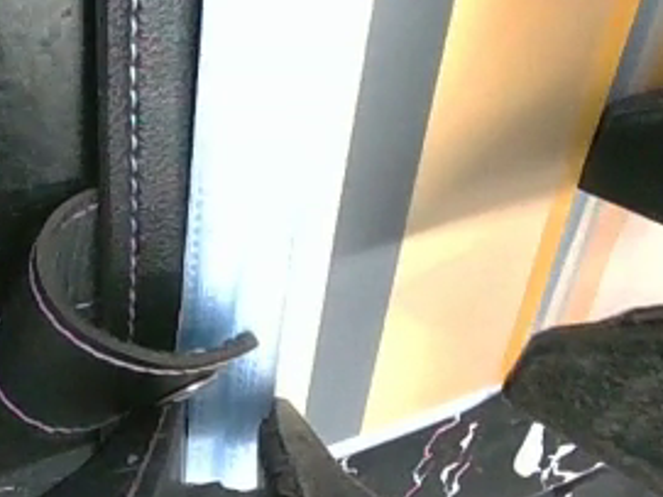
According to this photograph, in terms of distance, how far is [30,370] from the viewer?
12.4cm

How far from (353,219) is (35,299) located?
4.5cm

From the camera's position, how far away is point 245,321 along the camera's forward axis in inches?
5.30

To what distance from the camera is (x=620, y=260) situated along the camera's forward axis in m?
0.178

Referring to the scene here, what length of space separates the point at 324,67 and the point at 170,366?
44 millimetres

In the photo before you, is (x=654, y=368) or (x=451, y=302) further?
(x=451, y=302)

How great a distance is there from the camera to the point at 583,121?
0.150 metres

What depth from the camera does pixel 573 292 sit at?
6.96 inches

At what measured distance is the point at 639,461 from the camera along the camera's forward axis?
12.1cm

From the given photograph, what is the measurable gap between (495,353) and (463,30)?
68 millimetres

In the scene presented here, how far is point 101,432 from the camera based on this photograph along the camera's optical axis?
5.70 inches

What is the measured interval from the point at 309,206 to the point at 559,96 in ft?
0.138

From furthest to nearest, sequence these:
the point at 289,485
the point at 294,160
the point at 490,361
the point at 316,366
the point at 490,361 → the point at 316,366 → the point at 294,160 → the point at 289,485

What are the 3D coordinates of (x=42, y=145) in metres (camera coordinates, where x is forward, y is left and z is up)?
(0.113, 0.035, 0.012)

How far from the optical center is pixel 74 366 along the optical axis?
12.3 centimetres

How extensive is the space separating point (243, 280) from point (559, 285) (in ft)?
0.218

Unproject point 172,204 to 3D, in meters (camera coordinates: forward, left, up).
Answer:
(0.121, 0.020, 0.006)

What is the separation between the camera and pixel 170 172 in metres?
0.118

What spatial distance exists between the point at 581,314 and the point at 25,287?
0.106 m

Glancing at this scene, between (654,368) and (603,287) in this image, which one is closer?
(654,368)

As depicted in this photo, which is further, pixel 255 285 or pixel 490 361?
pixel 490 361

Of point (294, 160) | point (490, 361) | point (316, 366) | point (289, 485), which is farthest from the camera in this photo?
point (490, 361)

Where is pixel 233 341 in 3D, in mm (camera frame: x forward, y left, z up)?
(134, 14, -13)
